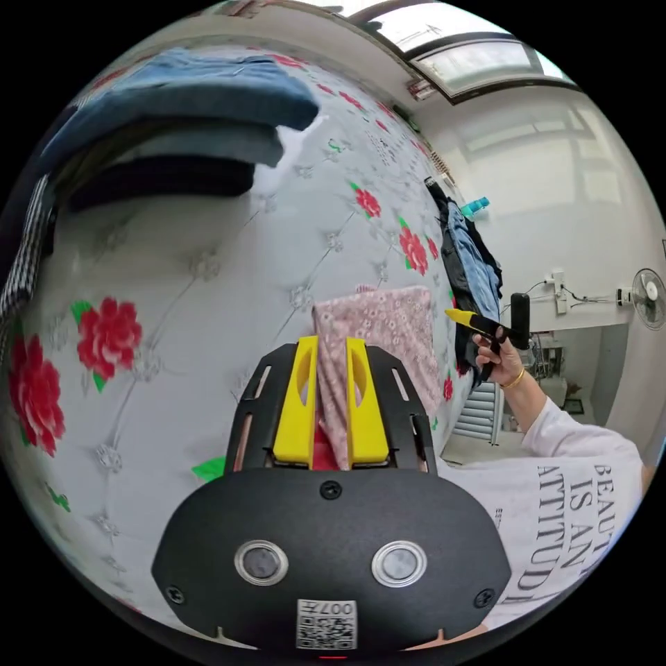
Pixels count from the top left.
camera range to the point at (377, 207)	15 inches.
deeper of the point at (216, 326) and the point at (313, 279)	The point at (313, 279).
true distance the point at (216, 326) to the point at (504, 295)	69 inches.
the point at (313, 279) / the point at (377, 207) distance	11 inches.
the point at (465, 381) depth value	24 inches.
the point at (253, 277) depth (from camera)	8 inches.
